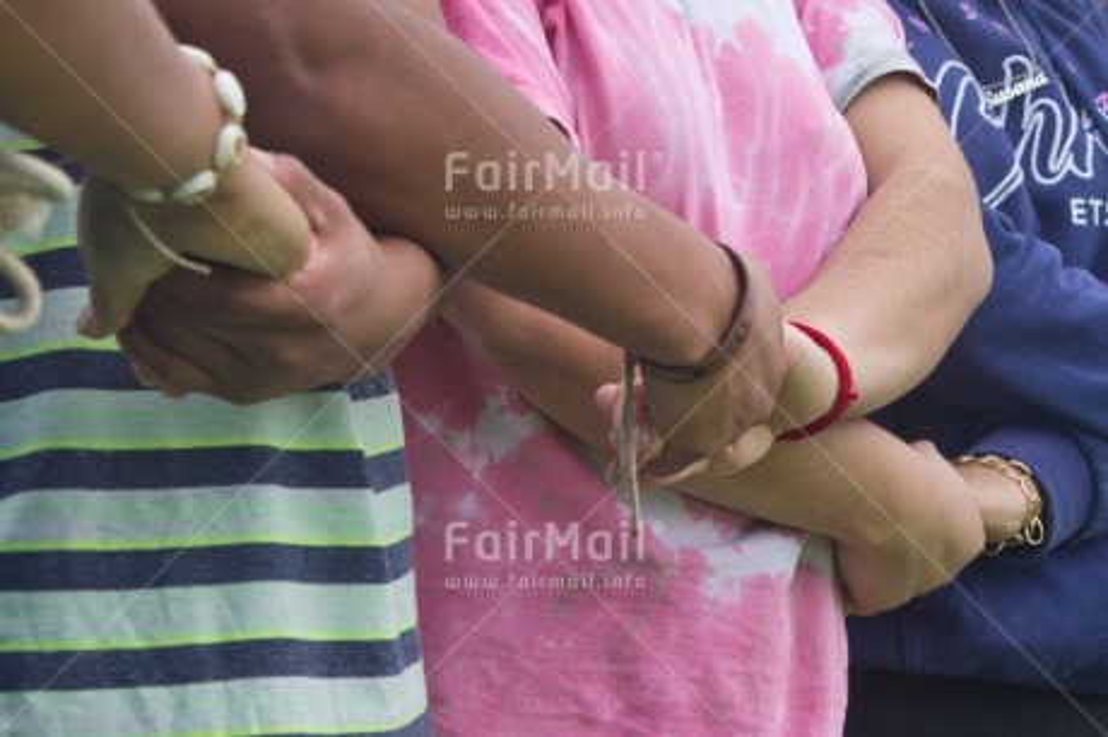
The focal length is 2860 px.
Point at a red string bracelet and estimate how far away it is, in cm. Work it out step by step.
Position in the image: (841, 391)
Edges: (817, 432), (832, 340)
Size in pixels = √((832 - 817)² + (432 - 340)²) = 93 px
Actual size ≈ 4.6 cm
Distance from the camera = focal length × actual size / size in pixels = 2860 × 4.6 / 93 = 141.5 cm
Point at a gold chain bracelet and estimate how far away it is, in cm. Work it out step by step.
Position in the image: (1029, 497)
Edges: (998, 456), (1034, 545)
Size in pixels = √((1034 - 998)² + (545 - 456)²) = 96 px
Actual size ≈ 5.4 cm
Distance from the camera = focal length × actual size / size in pixels = 2860 × 5.4 / 96 = 160.9 cm
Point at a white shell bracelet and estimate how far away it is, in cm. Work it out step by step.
Position in the image: (222, 140)
Edges: (181, 203), (232, 75)
Size in pixels = √((232 - 181)² + (203 - 75)²) = 138 px
Actual size ≈ 5.3 cm
Distance from the camera = focal length × actual size / size in pixels = 2860 × 5.3 / 138 = 109.8 cm
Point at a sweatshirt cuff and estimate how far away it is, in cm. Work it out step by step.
Position in the image: (1051, 480)
Edges: (1024, 422), (1065, 540)
Size in pixels = √((1065 - 1024)² + (540 - 422)²) = 125 px
Actual size ≈ 7.1 cm
Distance from the camera = focal length × actual size / size in pixels = 2860 × 7.1 / 125 = 162.4 cm
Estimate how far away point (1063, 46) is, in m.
1.80
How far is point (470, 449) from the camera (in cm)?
143.6
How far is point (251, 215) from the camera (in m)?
1.11
